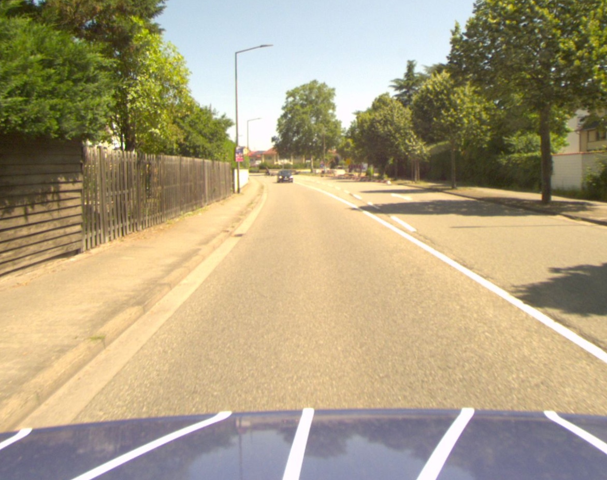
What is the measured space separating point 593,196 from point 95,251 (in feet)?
58.6

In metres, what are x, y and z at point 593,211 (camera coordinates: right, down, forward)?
(11.33, -1.17, 18.29)

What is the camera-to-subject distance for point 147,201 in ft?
37.8

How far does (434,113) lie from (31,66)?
2475cm

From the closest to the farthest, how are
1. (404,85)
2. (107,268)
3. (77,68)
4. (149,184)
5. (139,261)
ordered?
(77,68)
(107,268)
(139,261)
(149,184)
(404,85)

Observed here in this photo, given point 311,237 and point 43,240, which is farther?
point 311,237

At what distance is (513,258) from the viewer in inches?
363

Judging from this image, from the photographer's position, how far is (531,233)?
12.7 metres

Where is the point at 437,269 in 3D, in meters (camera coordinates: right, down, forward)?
(2.34, 0.47, 8.35)

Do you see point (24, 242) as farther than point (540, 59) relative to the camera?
No

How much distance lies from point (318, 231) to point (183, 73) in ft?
16.8

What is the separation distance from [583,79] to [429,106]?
14563 millimetres

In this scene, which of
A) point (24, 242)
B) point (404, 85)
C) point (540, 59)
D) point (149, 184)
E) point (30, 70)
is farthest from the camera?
point (404, 85)

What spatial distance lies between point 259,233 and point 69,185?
5618 millimetres

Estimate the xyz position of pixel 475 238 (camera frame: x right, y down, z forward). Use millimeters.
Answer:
(4327, -80, 11906)

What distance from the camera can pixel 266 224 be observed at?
1438 centimetres

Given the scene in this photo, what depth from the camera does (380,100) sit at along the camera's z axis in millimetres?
62070

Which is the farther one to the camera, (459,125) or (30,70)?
(459,125)

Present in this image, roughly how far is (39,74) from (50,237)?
2634mm

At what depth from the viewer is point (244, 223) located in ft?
48.1

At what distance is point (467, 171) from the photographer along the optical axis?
121 ft

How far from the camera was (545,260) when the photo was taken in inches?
352

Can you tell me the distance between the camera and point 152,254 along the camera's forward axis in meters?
9.25
